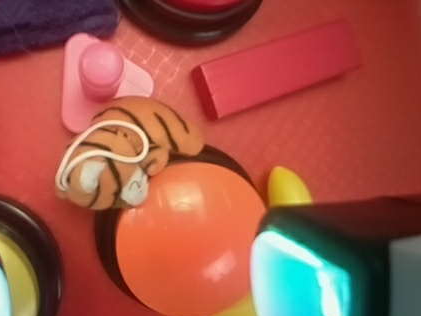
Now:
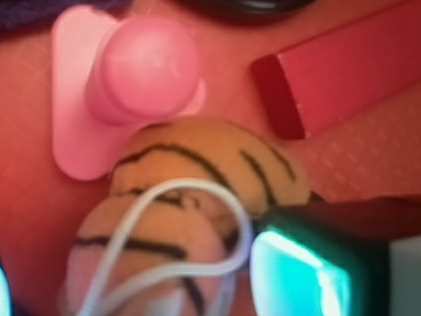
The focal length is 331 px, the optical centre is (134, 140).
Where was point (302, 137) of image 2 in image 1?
[217, 118]
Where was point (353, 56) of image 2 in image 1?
[256, 67]
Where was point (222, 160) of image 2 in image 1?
[142, 114]
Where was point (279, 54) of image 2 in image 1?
[202, 65]
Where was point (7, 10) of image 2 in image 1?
[40, 35]
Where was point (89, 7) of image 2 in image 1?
[86, 34]
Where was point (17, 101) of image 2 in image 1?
[43, 87]
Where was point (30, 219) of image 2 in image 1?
[45, 158]
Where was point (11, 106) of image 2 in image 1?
[39, 90]
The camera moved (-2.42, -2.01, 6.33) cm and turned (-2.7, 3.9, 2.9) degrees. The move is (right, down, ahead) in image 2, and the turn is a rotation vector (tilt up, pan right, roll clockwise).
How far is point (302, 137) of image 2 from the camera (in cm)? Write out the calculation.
Same point in image 1: (217, 118)
Lens distortion: small
Corrected for the turn = (217, 118) rotated by (2.7, -3.9, -2.9) degrees = (192, 99)
Shift in x = 192 - 302 = -110 px
Pixels from centre = 192 - 134 = 58 px
Depth = (focal length * move right - pixels from centre * move ahead) / shift = (331 * (-2.42) - 58 * 6.33) / (-110) = (-801.02 - 367.14) / (-110) = -1168.16 / (-110) = 10.6 cm
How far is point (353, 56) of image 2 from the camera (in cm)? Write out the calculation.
Same point in image 1: (256, 67)
Lens distortion: too large to triangulate
Estimated depth ≈ 10.5 cm
